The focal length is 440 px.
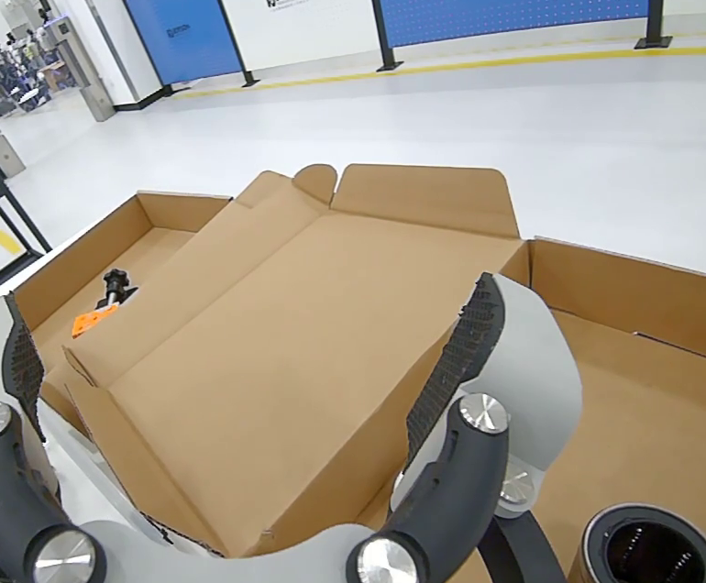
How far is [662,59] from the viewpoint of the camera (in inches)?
80.49

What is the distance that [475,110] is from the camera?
6.980 ft

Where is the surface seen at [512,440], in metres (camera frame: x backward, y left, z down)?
(-0.093, -0.029, 0.028)

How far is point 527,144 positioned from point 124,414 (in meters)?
1.826

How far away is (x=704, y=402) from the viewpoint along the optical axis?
0.322m

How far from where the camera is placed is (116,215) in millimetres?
608

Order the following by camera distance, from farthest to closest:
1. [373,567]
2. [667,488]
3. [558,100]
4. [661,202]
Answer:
[558,100] > [661,202] > [667,488] > [373,567]

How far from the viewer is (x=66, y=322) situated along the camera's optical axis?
52.5 centimetres

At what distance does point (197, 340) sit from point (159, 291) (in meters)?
0.077

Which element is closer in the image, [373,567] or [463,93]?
[373,567]

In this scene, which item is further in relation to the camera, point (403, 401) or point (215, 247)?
point (215, 247)

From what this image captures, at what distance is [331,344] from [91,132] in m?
4.843

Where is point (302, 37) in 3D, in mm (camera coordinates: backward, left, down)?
(-3093, 370, -1828)

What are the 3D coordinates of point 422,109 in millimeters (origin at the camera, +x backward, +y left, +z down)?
(-2286, -327, -901)

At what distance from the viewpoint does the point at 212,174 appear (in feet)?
7.869

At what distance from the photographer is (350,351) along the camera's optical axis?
329mm

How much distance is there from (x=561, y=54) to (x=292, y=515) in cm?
264.3

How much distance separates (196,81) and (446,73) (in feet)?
9.032

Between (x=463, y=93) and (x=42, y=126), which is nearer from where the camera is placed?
(x=463, y=93)

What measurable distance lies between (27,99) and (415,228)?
591.2cm

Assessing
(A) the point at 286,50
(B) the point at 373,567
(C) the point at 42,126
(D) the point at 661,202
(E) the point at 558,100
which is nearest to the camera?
(B) the point at 373,567

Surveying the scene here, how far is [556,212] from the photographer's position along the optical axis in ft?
4.951

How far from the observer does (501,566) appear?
90 mm
